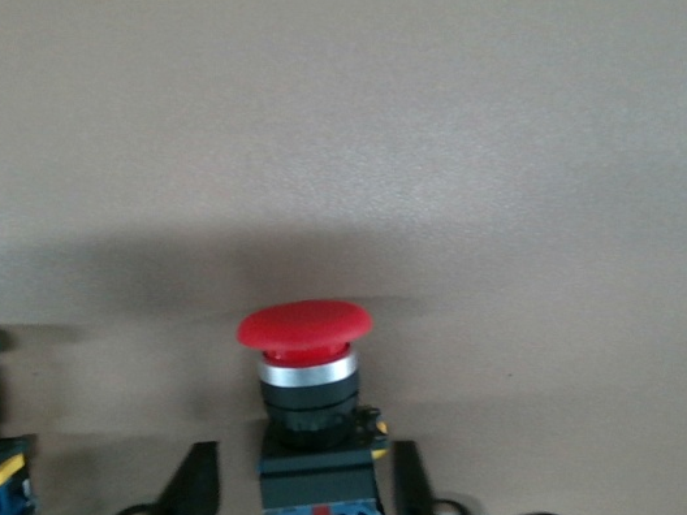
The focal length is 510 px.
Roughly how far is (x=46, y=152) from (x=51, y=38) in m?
0.04

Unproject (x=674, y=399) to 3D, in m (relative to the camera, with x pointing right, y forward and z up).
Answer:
(0.115, 0.172, -0.050)

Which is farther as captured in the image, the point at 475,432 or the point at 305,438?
the point at 475,432

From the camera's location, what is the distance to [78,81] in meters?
0.16

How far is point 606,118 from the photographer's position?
0.542 feet

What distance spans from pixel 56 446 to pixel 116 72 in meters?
0.12

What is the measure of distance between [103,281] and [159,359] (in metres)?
0.03

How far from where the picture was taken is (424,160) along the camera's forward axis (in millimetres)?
164

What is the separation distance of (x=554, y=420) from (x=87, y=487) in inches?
6.37

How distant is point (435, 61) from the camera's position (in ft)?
0.53

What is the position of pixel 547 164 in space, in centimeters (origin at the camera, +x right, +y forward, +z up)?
(6.6, 16.5, 3.0)

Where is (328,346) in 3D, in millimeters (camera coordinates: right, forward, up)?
(-4, 142, -25)

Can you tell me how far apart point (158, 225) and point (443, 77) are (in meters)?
0.10

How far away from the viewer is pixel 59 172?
15.9 centimetres

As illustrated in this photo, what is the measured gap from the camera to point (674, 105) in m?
0.17

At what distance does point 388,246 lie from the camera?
0.17 m

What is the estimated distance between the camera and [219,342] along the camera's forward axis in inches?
6.49

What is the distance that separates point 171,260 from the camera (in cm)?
16.2

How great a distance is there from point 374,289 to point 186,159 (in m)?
0.07

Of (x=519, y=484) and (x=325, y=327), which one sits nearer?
(x=325, y=327)

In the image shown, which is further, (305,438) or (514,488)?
(514,488)
